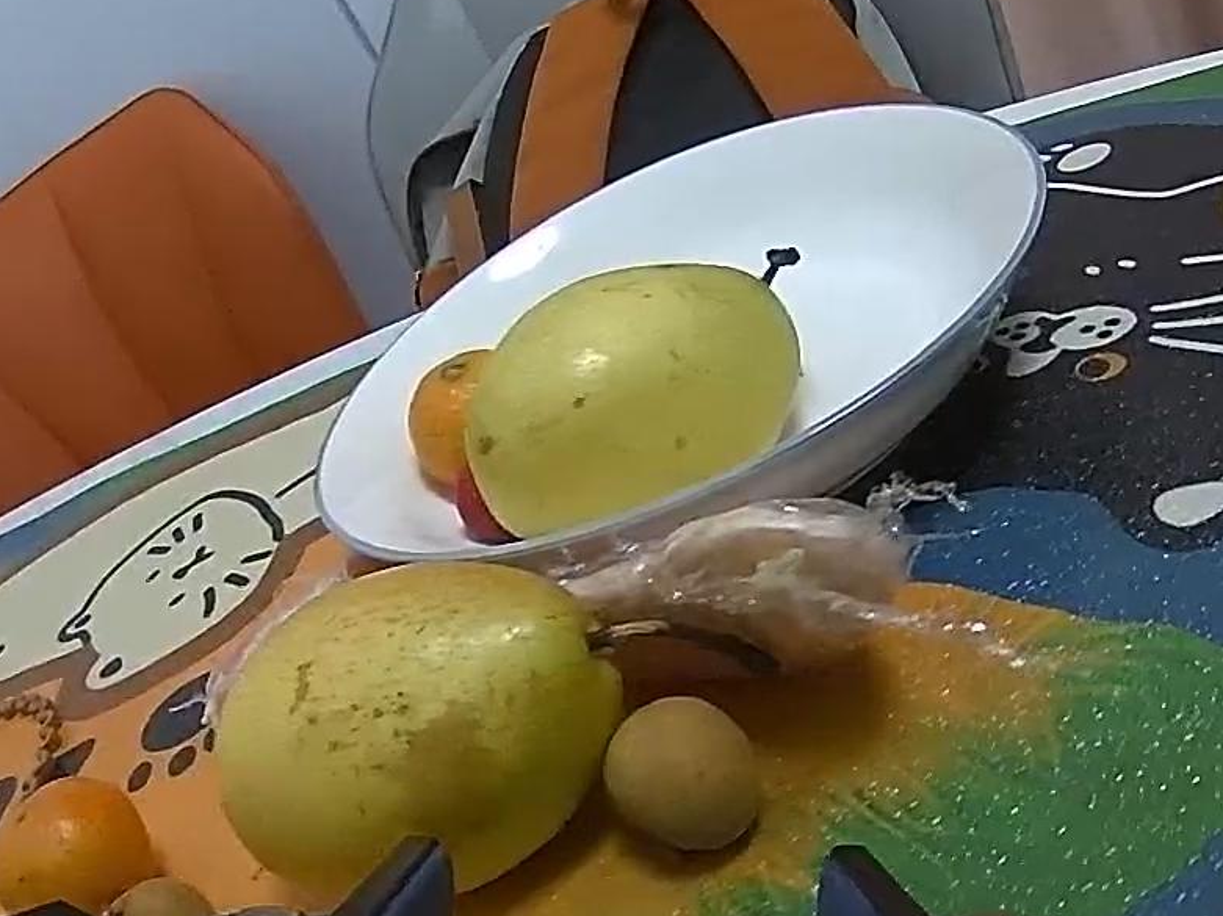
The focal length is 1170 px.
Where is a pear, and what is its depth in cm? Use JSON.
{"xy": [638, 381], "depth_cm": 23.3}
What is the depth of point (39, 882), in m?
0.246
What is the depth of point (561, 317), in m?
0.245
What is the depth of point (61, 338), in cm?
105.0
